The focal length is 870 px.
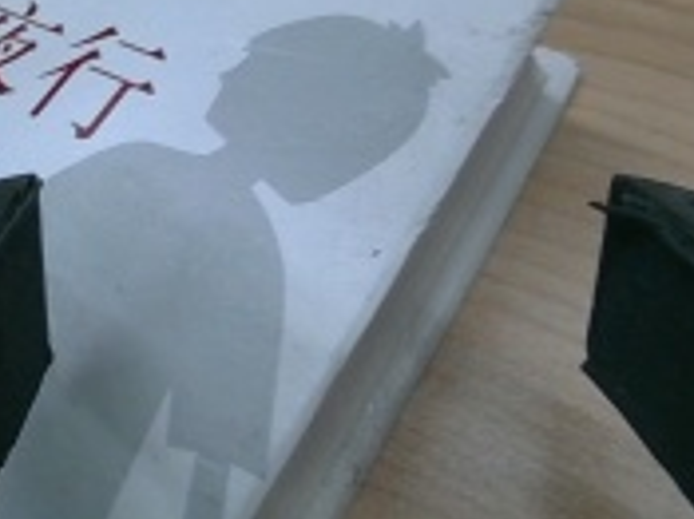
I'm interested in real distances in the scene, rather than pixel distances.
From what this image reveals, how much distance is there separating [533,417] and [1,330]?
0.09m

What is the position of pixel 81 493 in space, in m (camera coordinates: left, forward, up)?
(0.029, 0.092, -0.025)

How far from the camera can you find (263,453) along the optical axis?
0.10 metres

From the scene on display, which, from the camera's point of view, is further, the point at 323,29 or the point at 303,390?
the point at 323,29

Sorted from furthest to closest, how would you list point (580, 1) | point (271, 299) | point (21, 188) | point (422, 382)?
point (580, 1) → point (422, 382) → point (271, 299) → point (21, 188)

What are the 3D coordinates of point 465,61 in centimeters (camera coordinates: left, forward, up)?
(-1.7, 12.3, 2.8)

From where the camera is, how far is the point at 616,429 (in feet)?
0.47

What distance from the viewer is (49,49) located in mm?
133

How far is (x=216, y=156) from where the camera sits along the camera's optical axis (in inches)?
4.72

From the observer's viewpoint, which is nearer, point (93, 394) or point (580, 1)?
point (93, 394)

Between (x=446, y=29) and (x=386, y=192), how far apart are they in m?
0.03

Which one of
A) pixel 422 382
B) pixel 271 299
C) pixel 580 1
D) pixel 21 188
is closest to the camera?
pixel 21 188

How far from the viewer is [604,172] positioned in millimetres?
160

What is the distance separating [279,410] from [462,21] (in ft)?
0.20

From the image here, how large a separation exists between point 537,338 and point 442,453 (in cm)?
2.5

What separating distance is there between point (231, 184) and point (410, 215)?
2.5cm

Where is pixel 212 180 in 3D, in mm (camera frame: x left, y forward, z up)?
(19, 118, 11)

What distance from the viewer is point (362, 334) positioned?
0.11 metres

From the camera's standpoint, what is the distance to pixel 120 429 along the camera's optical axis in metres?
0.10

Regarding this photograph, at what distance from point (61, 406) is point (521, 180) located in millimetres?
97

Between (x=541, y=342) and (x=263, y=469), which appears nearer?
(x=263, y=469)

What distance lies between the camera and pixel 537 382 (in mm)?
147

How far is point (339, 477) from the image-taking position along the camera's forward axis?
0.14m
